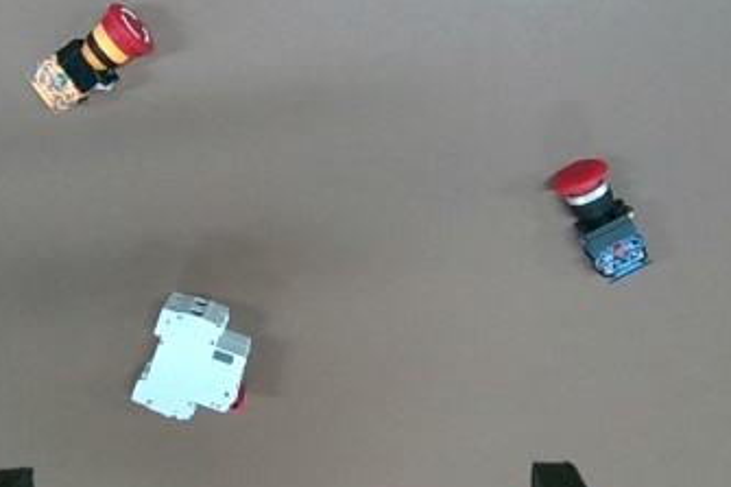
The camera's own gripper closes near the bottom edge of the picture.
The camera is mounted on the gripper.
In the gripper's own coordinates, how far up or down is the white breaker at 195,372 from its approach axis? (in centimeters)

12 down

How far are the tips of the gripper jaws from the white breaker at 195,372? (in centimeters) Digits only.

43

